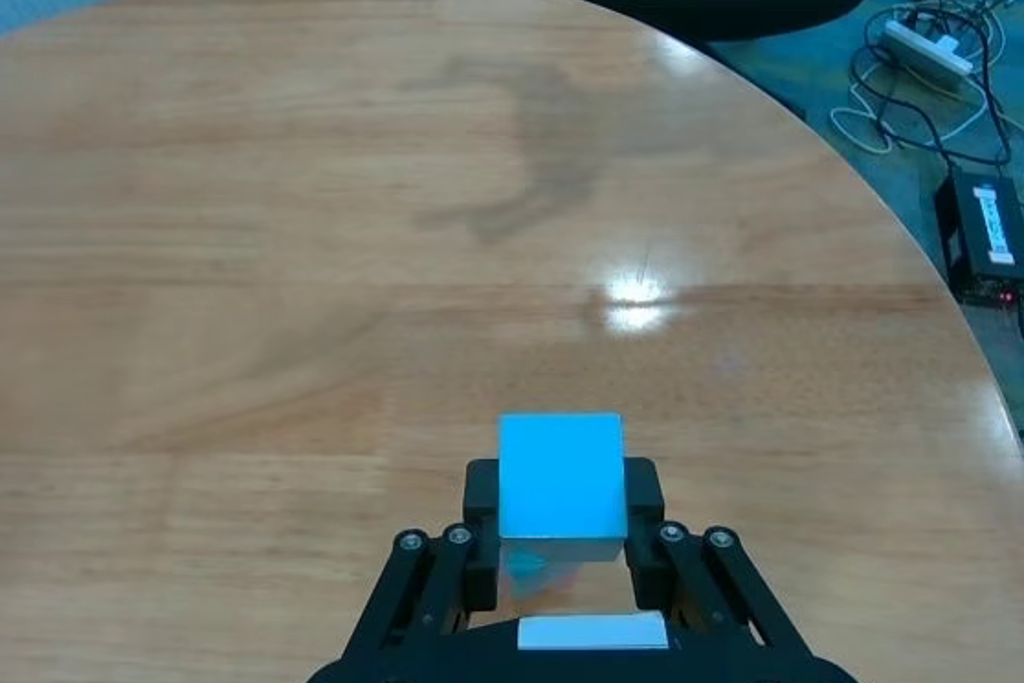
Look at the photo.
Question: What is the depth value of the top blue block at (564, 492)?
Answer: approx. 16.4 centimeters

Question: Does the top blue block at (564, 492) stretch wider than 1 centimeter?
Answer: yes

